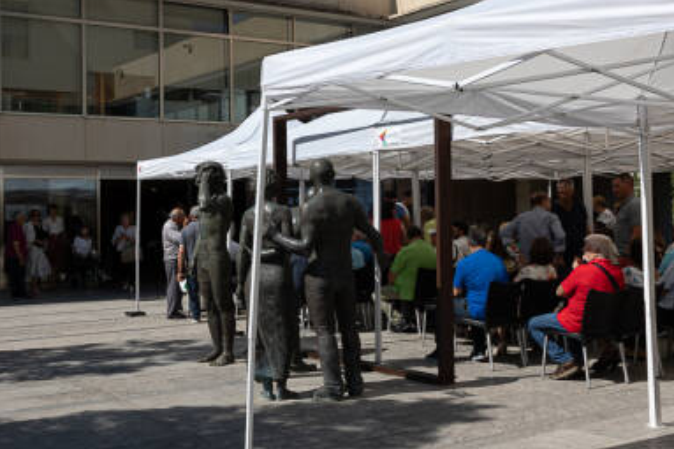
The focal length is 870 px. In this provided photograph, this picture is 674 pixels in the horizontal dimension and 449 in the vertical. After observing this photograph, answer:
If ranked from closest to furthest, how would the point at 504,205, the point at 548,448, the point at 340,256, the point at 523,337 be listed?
the point at 548,448, the point at 340,256, the point at 523,337, the point at 504,205

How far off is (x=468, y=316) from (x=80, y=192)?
1157 cm

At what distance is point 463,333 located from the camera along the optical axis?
410 inches

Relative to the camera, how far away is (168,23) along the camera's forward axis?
19.0 m

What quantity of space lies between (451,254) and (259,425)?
2.40 m

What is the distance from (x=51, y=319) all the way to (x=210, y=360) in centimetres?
522

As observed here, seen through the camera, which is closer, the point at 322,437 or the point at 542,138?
the point at 322,437

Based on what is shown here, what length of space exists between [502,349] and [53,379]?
4.38 meters

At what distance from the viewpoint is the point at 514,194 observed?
2446 centimetres

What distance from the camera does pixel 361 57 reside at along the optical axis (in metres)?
4.77

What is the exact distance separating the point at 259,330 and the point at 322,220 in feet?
3.58

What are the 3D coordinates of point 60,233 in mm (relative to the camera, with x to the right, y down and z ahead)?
(-5649, 182, 17429)

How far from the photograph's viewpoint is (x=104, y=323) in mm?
12376

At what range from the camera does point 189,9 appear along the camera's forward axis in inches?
764

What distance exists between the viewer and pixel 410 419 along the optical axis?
6.24 metres

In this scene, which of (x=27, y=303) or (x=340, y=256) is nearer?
(x=340, y=256)

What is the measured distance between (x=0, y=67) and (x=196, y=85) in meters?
4.36

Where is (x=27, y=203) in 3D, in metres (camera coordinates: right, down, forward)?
(-6.27, -0.42, 17.19)

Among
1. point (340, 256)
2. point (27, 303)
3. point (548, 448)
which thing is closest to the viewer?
point (548, 448)

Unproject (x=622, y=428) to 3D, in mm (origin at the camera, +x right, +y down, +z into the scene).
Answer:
(1869, 1344, 5969)

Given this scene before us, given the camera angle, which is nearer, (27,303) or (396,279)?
(396,279)

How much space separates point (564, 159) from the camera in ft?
44.7

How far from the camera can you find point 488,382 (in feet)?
25.0
